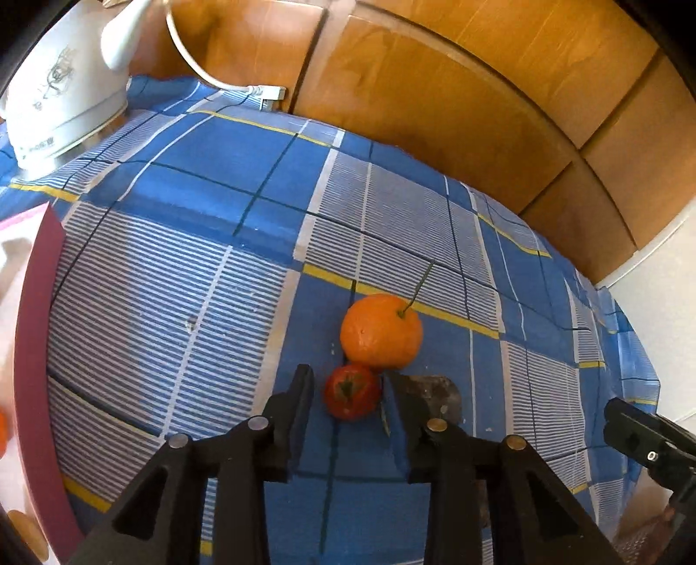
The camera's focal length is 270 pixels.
### From the camera, how far is the tomato located at (x=351, y=391)?
Around 10.9cm

### Depth to the orange located at (x=378, y=338), please.
Around 12.0cm

### Measured side to side, is the orange located at (x=378, y=338) larger than 2.1cm?
Yes

